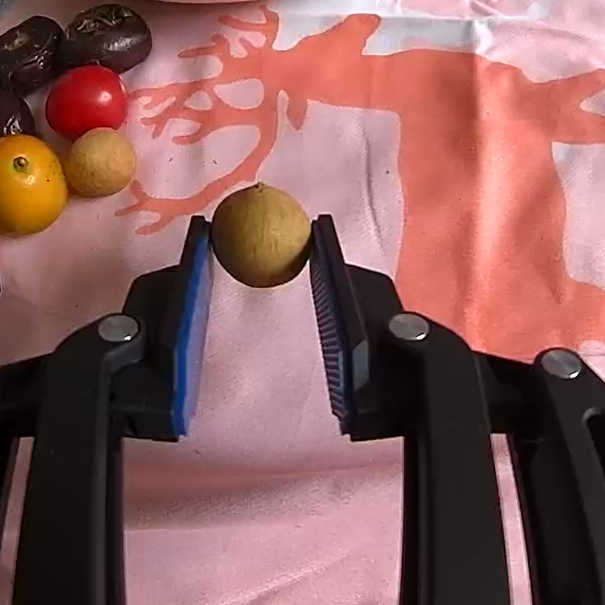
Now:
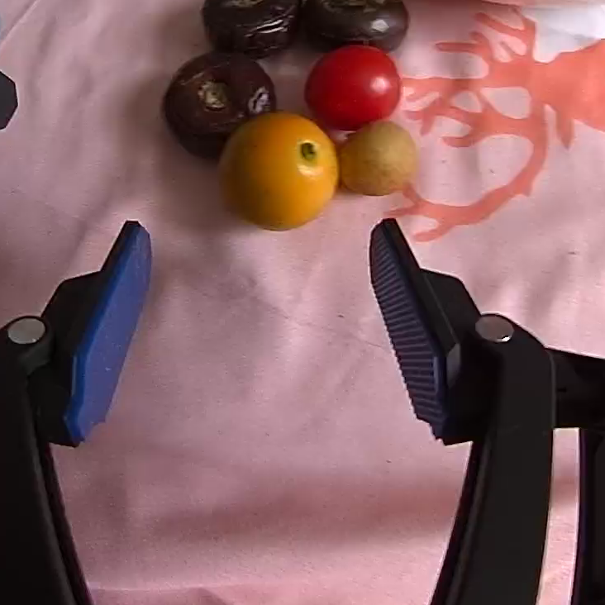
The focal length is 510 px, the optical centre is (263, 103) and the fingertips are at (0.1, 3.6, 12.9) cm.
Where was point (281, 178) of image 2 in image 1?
[2, 189]
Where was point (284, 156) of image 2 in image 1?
[2, 170]
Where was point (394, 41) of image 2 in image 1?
[133, 57]
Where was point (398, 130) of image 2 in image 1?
[112, 135]
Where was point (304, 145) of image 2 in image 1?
[17, 159]
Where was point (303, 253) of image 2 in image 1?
[49, 253]
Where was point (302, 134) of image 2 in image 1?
[20, 150]
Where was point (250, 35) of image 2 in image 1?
[12, 73]
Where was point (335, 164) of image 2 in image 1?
[58, 173]
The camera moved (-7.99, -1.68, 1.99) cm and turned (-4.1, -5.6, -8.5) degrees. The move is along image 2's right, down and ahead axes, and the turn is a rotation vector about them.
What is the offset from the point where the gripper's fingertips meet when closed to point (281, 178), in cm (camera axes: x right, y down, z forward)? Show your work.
Match in image 1: (2, 189)
Lens distortion: too large to triangulate
Estimated depth ≈ 14.4 cm
Right of the camera = (x − centre x) × depth / focal length = (281 − 263) × 14.4 / 510 = 0.5 cm
Down from the camera = (y − centre y) × depth / focal length = (178 − 103) × 14.4 / 510 = 2.1 cm
From the fingertips = (right, down, depth) − fingertips = (0.5, 2.1, 14.4) − (0.1, 3.6, 12.9) = (0.4, -1.5, 1.5) cm
Is that point where the fingertips would close? no
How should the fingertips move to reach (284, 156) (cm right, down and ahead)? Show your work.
Match in image 1: (2, 170)
Lens distortion: too large to triangulate
Estimated depth ≈ 14.5 cm
Right of the camera = (x − centre x) × depth / focal length = (284 − 263) × 14.5 / 510 = 0.6 cm
Down from the camera = (y − centre y) × depth / focal length = (156 − 103) × 14.5 / 510 = 1.5 cm
From the fingertips = (right, down, depth) − fingertips = (0.6, 1.5, 14.5) − (0.1, 3.6, 12.9) = (0.5, -2.1, 1.6) cm
Is that point where the fingertips would close? no
